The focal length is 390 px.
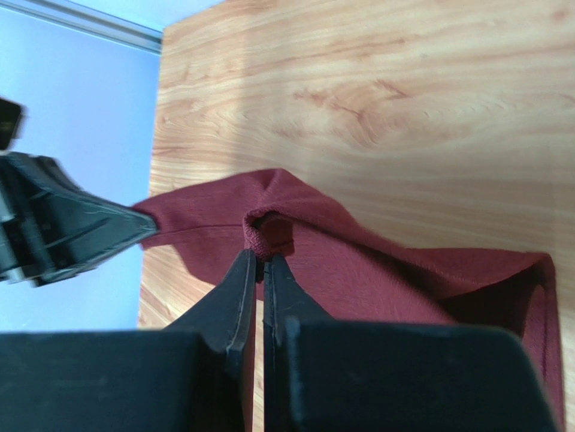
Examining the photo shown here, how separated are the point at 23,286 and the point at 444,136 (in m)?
0.647

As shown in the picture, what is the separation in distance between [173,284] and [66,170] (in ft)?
0.867

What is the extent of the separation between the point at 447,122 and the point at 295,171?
155 millimetres

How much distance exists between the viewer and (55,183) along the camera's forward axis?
28.4 centimetres

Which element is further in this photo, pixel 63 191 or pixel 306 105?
pixel 306 105

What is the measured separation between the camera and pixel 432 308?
0.248 m

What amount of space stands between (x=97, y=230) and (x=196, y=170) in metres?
0.267

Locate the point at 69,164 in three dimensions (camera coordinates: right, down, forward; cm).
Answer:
(-36.2, -8.5, 61.2)

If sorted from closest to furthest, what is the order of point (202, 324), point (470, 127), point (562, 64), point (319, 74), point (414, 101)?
point (202, 324) < point (562, 64) < point (470, 127) < point (414, 101) < point (319, 74)

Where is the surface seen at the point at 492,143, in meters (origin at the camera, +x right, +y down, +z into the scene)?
(0.134, -0.048, 0.263)

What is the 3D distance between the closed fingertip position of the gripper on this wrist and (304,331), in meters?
0.116

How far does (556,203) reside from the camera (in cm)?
23.8

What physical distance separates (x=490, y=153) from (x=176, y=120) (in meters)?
0.452

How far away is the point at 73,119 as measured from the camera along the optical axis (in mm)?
606

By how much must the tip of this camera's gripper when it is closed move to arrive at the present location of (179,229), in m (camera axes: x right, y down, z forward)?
(-0.067, -0.007, 0.126)

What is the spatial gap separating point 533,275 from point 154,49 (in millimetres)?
654

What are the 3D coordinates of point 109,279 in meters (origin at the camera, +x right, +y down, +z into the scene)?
(-0.327, 0.116, 0.684)

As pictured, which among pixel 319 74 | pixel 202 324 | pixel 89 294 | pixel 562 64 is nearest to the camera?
pixel 202 324

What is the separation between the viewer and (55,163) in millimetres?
310

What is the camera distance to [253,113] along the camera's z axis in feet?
1.461

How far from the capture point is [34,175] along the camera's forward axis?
0.894 ft

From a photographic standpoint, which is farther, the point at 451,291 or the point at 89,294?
the point at 89,294

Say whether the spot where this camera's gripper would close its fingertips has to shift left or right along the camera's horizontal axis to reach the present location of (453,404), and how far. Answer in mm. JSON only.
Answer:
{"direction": "right", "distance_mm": 25}

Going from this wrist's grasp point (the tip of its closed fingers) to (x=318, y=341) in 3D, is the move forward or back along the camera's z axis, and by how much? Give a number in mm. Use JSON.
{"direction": "back", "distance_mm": 115}

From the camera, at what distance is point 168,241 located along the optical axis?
0.291m

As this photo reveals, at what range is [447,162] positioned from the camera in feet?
0.930
